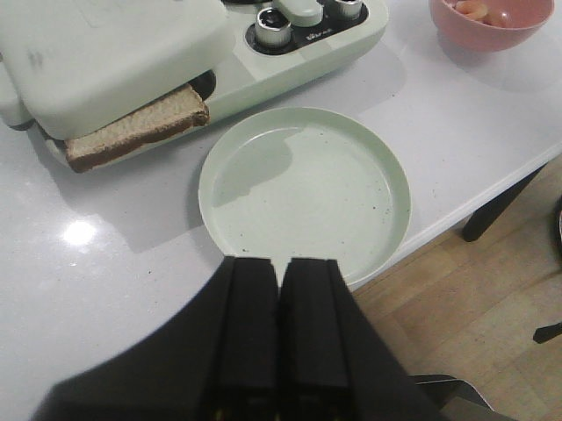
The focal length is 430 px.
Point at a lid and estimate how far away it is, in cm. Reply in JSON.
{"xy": [86, 61], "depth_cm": 31.2}
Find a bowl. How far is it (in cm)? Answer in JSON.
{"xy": [525, 17], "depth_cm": 50.2}
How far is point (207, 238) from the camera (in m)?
0.37
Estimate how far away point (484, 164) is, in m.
0.43
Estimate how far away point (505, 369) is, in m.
1.04
